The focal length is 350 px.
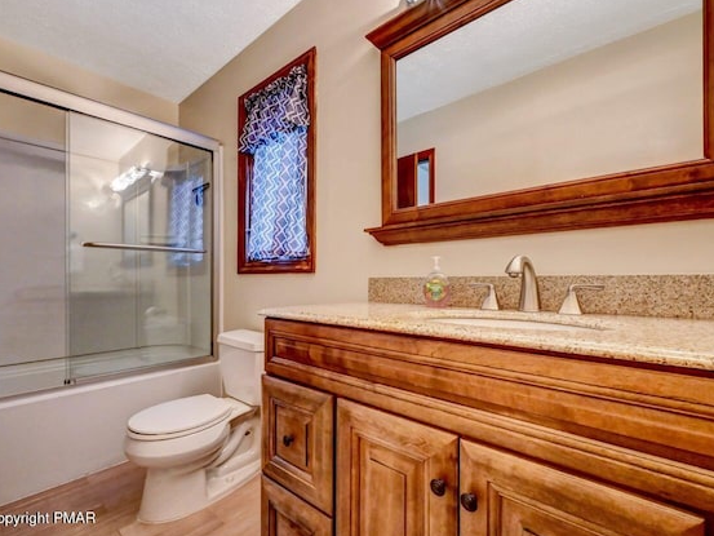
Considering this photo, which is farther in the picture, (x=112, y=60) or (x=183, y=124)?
(x=183, y=124)

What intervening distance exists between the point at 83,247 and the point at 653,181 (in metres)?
2.81

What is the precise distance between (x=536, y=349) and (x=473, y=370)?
0.12 meters

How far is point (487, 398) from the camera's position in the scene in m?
0.63

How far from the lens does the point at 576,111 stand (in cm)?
100

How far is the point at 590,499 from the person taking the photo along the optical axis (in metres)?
0.51

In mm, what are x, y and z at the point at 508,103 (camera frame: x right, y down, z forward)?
(482, -526, 1134)

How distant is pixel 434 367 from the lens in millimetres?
703

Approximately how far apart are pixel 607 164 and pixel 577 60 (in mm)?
320

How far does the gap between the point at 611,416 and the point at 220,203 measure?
2367 millimetres

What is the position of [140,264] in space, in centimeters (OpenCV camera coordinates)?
(-158, -3, 247)

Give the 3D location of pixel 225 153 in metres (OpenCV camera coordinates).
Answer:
(-0.90, -0.78, 2.34)

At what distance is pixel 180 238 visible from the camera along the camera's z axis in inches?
97.2

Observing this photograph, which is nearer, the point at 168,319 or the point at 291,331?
the point at 291,331

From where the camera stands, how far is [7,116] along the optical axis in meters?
2.07

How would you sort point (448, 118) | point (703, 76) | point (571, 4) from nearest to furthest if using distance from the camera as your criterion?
1. point (703, 76)
2. point (571, 4)
3. point (448, 118)

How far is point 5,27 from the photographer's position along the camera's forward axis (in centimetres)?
190

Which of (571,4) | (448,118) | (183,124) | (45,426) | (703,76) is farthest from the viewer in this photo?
(183,124)

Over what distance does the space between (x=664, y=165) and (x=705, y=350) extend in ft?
2.00

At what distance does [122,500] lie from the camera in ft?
5.08

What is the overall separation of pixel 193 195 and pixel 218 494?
186 cm

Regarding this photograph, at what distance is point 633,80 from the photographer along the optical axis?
91cm

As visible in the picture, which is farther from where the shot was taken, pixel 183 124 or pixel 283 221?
pixel 183 124
